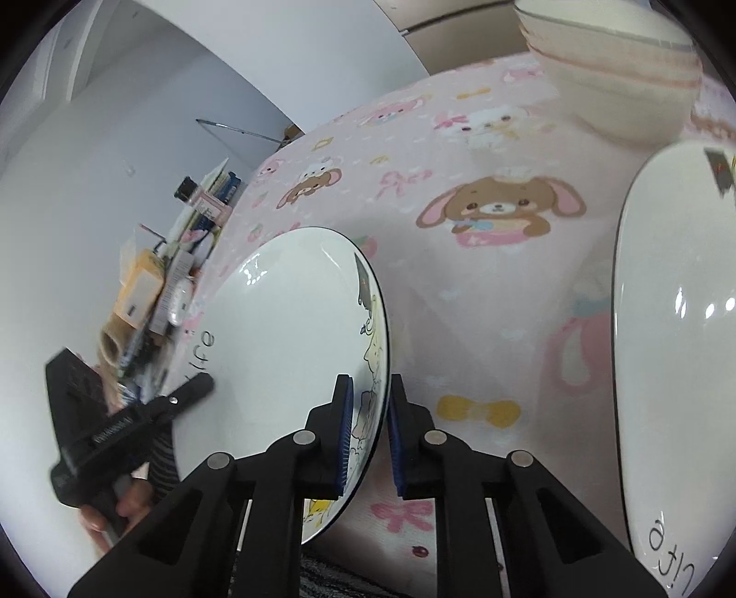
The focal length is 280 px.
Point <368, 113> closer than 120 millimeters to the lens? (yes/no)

no

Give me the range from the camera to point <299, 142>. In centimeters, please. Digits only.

38.3

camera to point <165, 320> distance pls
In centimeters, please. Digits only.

35.0

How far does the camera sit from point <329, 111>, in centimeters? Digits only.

136.5

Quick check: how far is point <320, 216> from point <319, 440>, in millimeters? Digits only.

200

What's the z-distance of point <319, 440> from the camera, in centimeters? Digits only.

7.5

